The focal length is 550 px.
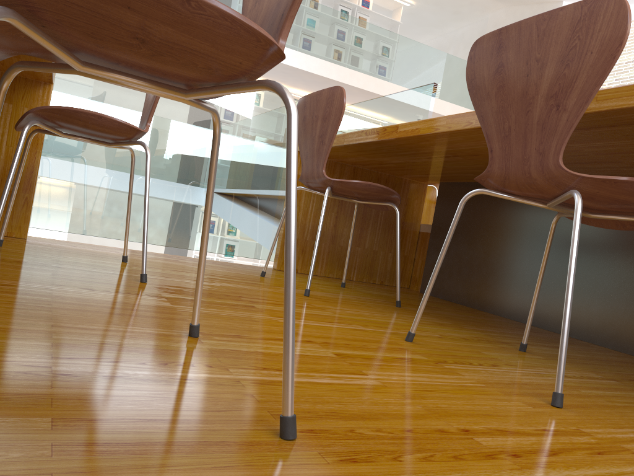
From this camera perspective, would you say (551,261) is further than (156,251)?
No

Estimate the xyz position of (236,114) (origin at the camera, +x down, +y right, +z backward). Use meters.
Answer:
(-0.55, -0.36, -2.43)

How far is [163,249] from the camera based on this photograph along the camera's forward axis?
12.1 metres

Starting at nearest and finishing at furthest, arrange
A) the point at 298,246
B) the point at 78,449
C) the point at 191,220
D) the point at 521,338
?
the point at 78,449 → the point at 521,338 → the point at 191,220 → the point at 298,246

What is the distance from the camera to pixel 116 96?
2.17 m

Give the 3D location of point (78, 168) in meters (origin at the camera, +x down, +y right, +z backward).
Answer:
(-0.27, -0.92, -2.13)

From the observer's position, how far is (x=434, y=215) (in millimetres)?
2723

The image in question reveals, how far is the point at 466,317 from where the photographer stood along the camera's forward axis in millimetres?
1974

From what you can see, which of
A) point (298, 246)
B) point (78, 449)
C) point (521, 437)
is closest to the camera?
point (78, 449)

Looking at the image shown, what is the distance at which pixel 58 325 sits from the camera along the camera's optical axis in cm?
84

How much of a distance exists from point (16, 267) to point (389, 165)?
1608 millimetres

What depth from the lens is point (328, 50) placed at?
773cm

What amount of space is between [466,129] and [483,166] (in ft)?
1.90

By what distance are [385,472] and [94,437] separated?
0.87 feet

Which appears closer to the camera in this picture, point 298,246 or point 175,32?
point 175,32

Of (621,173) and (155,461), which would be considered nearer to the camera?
(155,461)

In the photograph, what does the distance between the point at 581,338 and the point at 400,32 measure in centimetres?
995

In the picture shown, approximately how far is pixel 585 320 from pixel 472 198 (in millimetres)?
793

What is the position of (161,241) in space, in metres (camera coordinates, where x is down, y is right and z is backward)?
(0.01, -0.65, -2.32)

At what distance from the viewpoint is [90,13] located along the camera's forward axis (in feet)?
1.65

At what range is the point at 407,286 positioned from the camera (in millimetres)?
2868

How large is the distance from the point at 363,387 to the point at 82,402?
0.39 metres

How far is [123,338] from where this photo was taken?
2.73ft
